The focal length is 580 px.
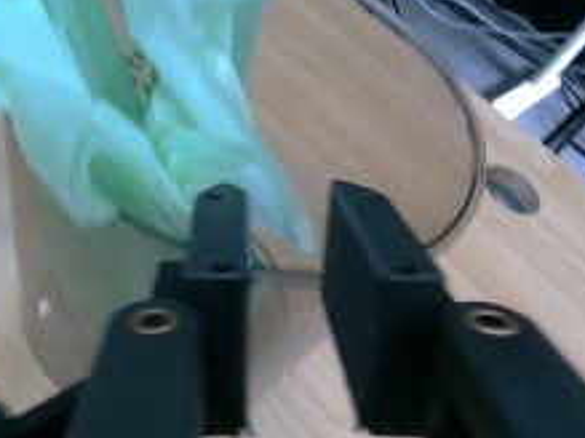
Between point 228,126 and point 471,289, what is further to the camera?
point 471,289

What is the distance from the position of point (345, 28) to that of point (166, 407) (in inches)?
8.64

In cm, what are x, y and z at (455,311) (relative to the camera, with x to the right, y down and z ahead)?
(2.0, 1.2, 7.7)

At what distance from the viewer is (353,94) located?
25.3 centimetres

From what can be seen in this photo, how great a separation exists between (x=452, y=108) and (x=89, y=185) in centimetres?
14.6

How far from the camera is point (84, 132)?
116mm

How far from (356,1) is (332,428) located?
20.2cm

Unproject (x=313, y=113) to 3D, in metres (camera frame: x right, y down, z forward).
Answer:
(0.009, -0.047, 0.261)

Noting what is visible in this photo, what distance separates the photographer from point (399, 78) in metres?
0.24

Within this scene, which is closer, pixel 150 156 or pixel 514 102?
pixel 150 156

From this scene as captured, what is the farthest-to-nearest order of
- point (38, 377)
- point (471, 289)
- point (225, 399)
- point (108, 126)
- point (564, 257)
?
point (564, 257) → point (471, 289) → point (38, 377) → point (108, 126) → point (225, 399)

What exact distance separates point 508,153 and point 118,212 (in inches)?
17.45

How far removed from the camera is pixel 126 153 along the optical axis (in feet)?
0.38

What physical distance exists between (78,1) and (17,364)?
192 mm

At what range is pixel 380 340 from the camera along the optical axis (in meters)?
0.08

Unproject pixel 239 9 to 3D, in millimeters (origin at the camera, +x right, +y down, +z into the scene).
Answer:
(-13, -51, 139)

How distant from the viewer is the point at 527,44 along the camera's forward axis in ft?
6.48

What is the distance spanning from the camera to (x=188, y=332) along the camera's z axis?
0.07m

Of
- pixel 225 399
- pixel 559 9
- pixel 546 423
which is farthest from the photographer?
pixel 559 9

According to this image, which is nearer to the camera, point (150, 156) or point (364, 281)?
point (364, 281)

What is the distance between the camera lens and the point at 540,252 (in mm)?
439

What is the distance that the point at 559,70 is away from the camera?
70.39 inches
